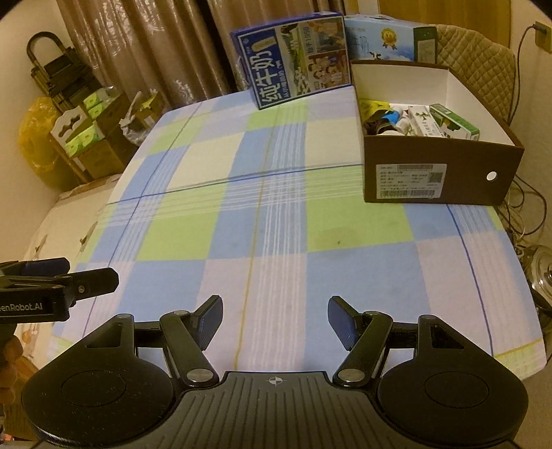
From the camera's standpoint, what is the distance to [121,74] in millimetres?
1373

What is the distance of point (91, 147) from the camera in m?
1.065

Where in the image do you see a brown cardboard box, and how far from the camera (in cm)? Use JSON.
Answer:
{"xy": [438, 172], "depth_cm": 29.0}

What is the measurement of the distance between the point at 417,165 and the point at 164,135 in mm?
686

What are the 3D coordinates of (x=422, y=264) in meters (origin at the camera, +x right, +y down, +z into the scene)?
(0.187, 0.032, 0.290)

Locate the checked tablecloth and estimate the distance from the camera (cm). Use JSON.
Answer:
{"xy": [259, 214], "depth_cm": 40.7}

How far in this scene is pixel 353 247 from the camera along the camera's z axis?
13.02 inches

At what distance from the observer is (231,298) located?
12.84 inches

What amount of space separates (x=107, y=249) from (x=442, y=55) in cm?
101.9

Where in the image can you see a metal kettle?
(542, 280)

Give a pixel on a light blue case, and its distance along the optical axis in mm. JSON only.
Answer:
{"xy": [386, 37], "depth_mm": 441}

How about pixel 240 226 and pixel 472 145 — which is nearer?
pixel 472 145

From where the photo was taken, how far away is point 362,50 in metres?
0.533

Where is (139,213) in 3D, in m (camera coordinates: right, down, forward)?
(-0.286, -0.055, 0.492)

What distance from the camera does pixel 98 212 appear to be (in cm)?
105.7

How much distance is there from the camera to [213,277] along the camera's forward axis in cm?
35.2

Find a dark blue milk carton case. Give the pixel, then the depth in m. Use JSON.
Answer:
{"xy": [293, 76], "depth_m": 0.571}

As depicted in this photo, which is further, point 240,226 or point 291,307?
point 240,226

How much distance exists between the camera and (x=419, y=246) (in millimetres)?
305

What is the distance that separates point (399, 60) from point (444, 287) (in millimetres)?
538

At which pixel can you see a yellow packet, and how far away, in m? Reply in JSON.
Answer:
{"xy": [373, 105], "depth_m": 0.486}

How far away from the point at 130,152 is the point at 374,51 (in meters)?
1.316
